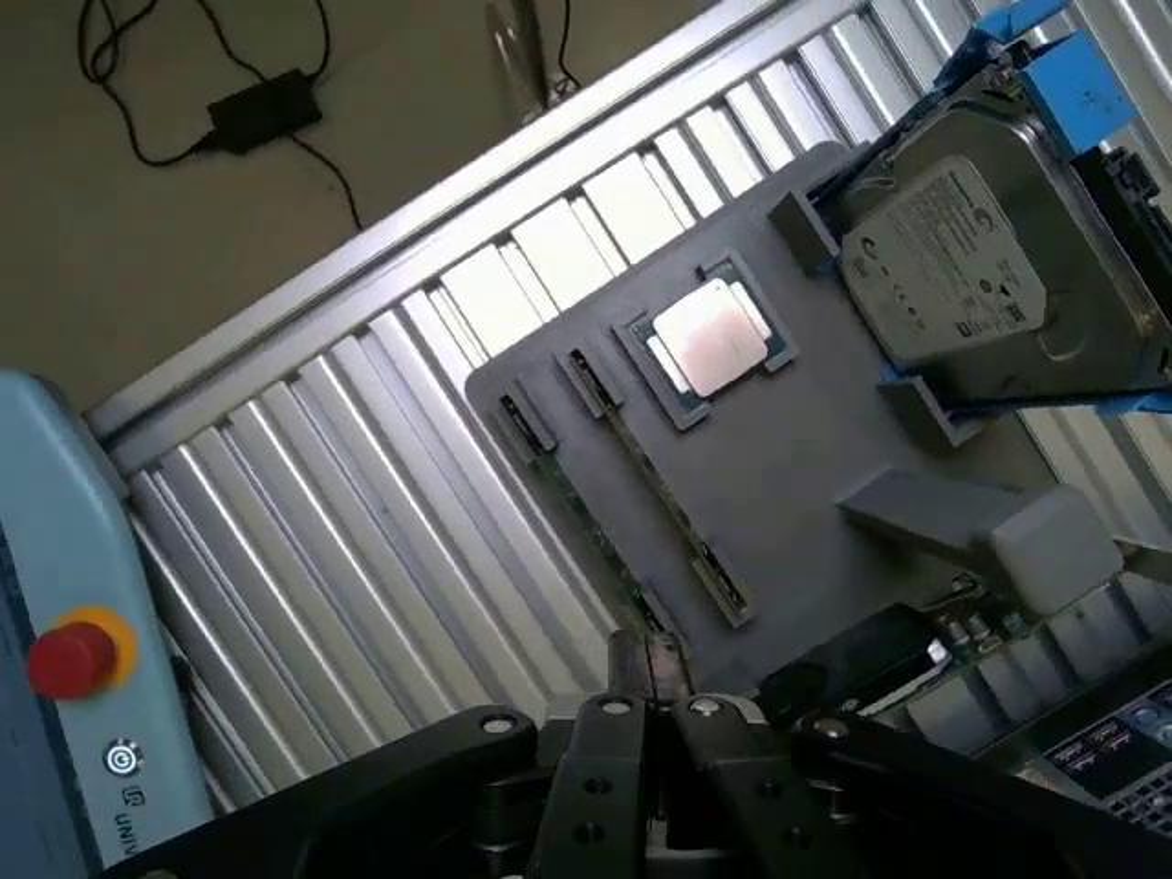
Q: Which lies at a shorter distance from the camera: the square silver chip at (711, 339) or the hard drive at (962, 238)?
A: The hard drive.
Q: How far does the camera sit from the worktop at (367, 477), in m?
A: 0.344 m.
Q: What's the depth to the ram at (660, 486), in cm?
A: 33.1 cm.
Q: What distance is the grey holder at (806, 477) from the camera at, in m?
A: 0.332 m.
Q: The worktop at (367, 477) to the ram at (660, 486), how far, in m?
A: 0.139 m.
